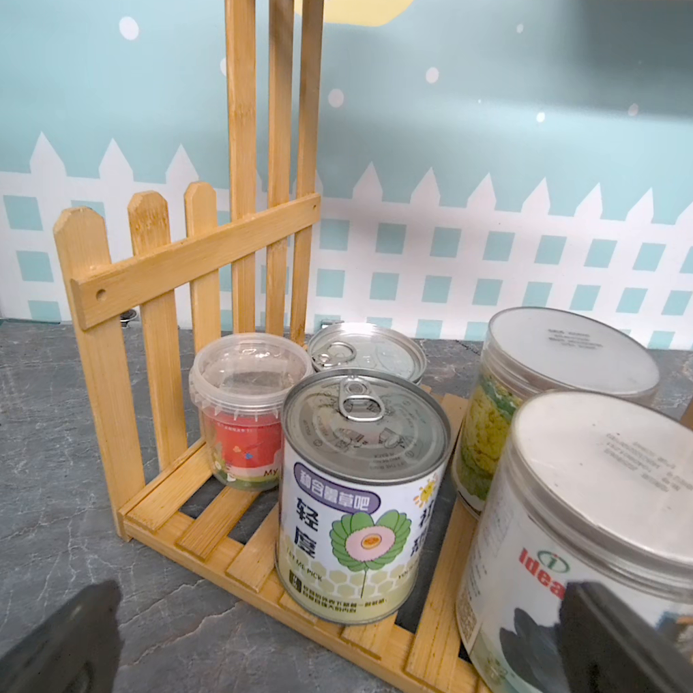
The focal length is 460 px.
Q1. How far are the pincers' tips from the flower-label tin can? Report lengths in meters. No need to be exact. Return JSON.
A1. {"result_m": 0.08}

